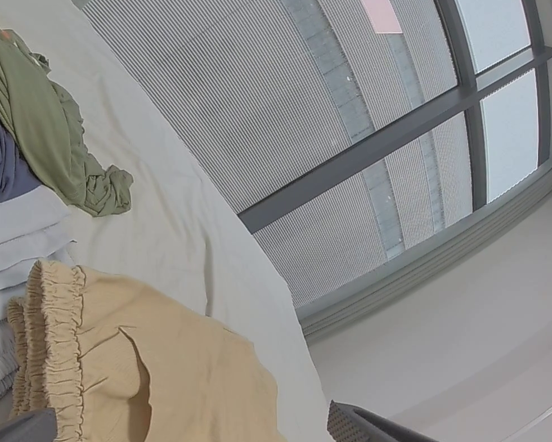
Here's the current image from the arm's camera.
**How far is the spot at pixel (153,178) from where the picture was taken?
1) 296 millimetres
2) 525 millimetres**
2

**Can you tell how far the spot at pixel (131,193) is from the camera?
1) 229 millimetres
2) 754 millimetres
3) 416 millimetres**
3

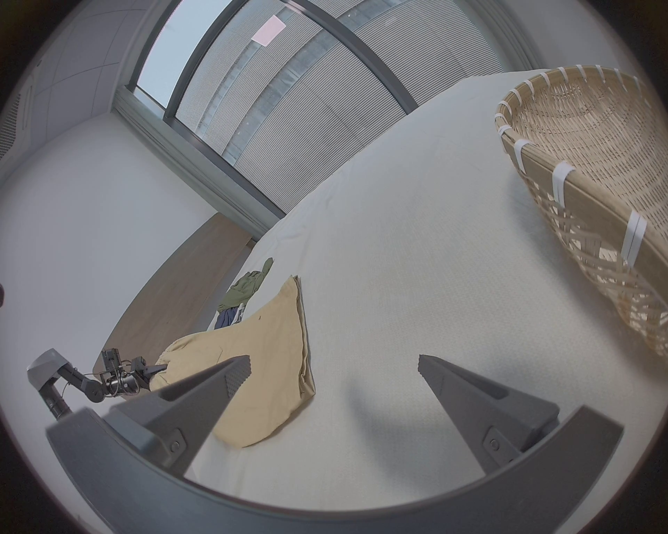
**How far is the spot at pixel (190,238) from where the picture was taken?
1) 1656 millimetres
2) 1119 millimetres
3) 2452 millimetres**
2

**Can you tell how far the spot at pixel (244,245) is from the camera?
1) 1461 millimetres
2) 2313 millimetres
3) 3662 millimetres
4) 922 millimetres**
1

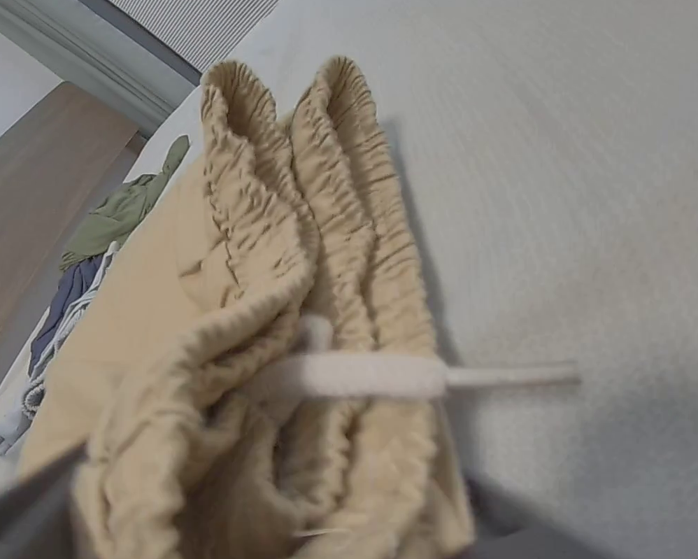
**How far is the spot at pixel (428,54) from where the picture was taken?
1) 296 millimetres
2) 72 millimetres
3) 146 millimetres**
3

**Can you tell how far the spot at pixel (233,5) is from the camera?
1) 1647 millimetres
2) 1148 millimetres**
2

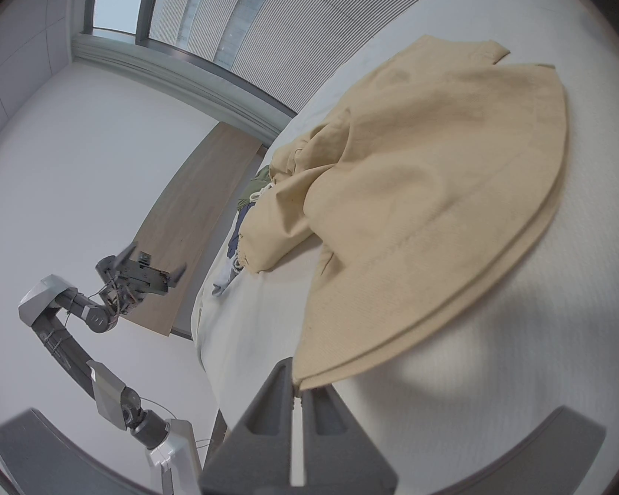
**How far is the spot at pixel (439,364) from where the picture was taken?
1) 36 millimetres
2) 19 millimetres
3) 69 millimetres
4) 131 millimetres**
3

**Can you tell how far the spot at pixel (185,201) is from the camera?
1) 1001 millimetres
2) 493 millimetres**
1

